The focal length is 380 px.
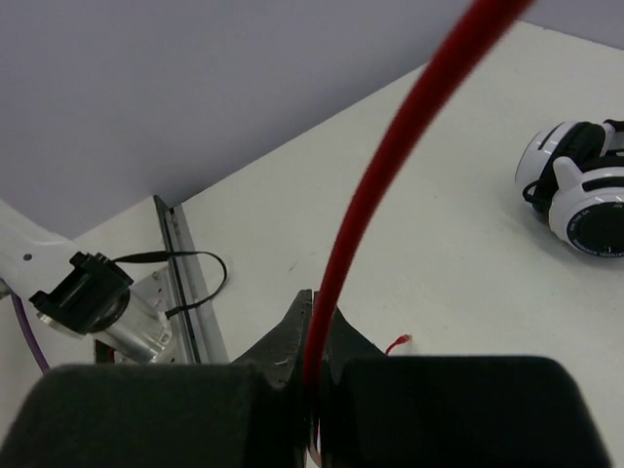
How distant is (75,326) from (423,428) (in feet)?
1.377

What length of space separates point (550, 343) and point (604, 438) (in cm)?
7.9

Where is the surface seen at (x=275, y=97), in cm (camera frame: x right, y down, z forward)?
(-7.3, -24.5, 67.4)

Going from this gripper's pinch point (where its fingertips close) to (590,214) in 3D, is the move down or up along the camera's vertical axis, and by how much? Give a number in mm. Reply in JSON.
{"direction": "up", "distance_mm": 43}

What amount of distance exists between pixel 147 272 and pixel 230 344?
0.632 feet

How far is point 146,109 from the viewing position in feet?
1.969

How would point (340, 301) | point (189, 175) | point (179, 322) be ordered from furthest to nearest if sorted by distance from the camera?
point (189, 175) > point (179, 322) > point (340, 301)

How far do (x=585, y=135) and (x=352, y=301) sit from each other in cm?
28.6

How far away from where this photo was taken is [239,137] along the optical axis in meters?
0.693

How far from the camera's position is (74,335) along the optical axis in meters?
0.382

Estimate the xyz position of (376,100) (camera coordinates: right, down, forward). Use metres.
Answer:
(0.107, -0.242, 0.681)

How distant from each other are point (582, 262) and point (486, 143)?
21.6 centimetres

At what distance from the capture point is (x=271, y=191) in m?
0.614

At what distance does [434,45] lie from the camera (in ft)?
2.416

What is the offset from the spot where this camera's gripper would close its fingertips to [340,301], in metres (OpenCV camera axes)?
(0.030, 0.052, 0.298)

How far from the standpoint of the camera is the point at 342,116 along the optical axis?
68.4cm

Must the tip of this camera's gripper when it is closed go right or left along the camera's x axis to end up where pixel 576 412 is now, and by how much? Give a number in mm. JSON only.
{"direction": "right", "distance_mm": 24}

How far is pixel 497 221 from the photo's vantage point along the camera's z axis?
445 mm

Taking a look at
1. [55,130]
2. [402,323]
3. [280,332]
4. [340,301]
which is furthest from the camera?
[55,130]

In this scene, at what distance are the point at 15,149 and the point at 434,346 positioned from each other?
2.098 feet

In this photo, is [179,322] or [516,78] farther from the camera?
[516,78]

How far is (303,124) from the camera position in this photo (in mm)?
727

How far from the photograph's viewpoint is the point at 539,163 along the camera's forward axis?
0.375 m

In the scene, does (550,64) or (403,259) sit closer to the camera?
(403,259)

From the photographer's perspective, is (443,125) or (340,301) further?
(443,125)

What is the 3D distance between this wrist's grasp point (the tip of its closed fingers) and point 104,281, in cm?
30.9

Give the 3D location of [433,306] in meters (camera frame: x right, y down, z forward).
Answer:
(0.123, 0.074, 0.405)
